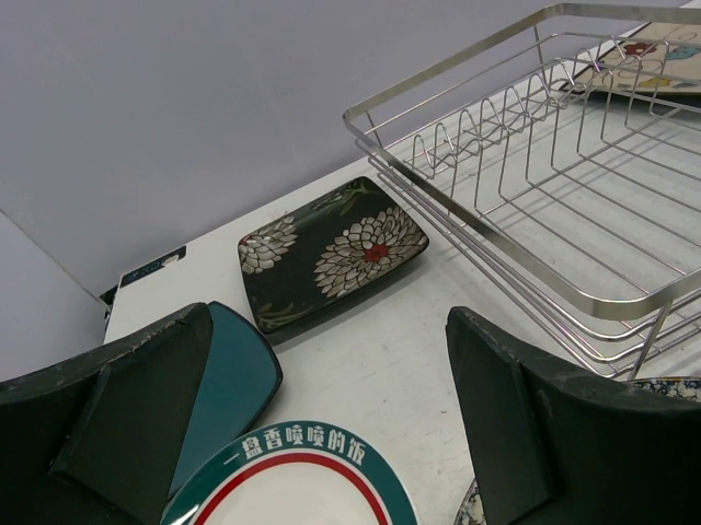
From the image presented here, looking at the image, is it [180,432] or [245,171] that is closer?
[180,432]

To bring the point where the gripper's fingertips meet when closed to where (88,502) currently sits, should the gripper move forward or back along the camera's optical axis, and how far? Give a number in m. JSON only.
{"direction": "back", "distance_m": 0.069}

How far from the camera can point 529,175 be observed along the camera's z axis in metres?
0.481

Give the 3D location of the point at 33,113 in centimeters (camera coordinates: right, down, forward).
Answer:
(-37.5, -18.7, 51.6)

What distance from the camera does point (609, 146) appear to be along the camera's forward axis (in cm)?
46.6

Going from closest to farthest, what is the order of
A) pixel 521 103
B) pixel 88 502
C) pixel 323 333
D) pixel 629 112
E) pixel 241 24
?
pixel 88 502
pixel 323 333
pixel 629 112
pixel 241 24
pixel 521 103

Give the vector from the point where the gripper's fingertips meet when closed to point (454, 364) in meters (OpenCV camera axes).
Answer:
(0.042, 0.015, -0.010)

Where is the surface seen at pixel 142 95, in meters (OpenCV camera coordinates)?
(-0.252, -0.216, 0.539)

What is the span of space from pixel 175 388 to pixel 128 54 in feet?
1.735

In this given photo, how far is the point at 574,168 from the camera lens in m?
0.462

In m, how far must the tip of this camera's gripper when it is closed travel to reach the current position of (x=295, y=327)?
0.296

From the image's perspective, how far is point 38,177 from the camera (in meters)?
0.558

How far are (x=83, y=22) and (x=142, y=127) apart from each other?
126 millimetres

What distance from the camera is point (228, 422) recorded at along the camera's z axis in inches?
14.29

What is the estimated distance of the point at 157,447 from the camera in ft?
0.354

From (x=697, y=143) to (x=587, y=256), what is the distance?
7.34 inches

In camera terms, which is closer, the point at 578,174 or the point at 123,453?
the point at 123,453

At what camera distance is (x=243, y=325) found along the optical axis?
440mm

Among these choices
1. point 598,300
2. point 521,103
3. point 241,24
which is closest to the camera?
point 598,300

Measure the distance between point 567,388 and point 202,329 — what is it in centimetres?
10.8

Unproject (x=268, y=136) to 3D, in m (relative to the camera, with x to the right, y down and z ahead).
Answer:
(-0.105, -0.187, 0.613)

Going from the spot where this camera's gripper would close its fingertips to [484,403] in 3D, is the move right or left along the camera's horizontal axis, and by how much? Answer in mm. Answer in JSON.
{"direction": "right", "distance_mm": 42}

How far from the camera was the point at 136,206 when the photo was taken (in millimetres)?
616

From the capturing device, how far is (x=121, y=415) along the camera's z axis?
3.57 inches

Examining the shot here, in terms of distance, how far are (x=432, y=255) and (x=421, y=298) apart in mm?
58

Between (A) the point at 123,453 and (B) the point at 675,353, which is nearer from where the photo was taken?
(A) the point at 123,453

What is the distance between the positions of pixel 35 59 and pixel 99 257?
27.3 centimetres
